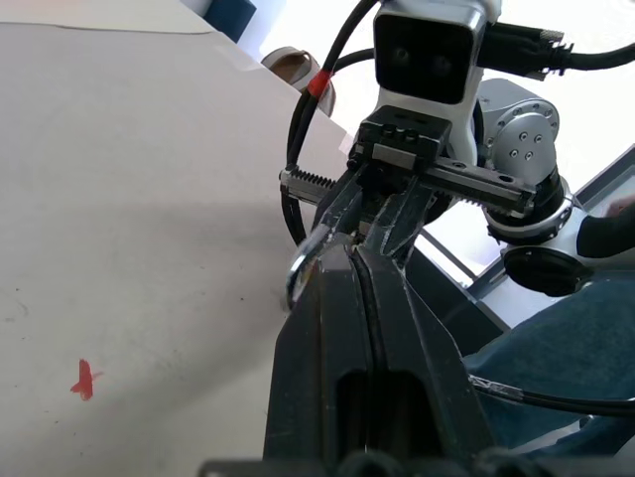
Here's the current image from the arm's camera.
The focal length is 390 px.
Query: camera to pixel (191, 331) distance pls
Result: about 191 millimeters
Query: If you measured straight from pixel (96, 136) to pixel (476, 59) with a ruler, what would you get?
Result: about 227 millimeters
Query: does the camera sit more than 210 millimeters from pixel (555, 246)
Result: yes
Query: Now determine: pixel (96, 136) or pixel (162, 395), which is farther from the camera?
Result: pixel (96, 136)
Query: Depth estimate for pixel (476, 59), please.
Result: about 154 millimeters
Query: Depth to pixel (88, 352), please.
Result: about 155 millimeters
Query: Work out how far pixel (333, 214) is from pixel (555, 246).
Result: about 241 millimeters
Query: Please report the distance between the lens and pixel (333, 214).
Result: about 143 millimeters
